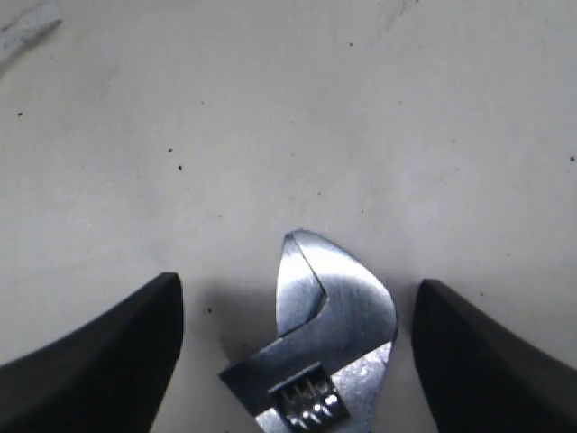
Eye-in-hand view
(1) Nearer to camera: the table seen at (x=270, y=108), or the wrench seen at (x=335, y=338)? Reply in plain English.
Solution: Of the two, the table seen at (x=270, y=108) and the wrench seen at (x=335, y=338), the one nearest the camera is the wrench.
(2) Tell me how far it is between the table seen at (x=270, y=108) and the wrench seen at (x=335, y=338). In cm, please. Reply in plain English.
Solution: Between the table seen at (x=270, y=108) and the wrench seen at (x=335, y=338), the distance is 7.0 centimetres.
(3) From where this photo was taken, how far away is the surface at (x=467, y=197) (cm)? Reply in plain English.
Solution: Relative to the camera, the surface at (x=467, y=197) sits at a depth of 12.6 centimetres.
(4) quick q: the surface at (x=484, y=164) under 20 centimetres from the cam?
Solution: Yes.
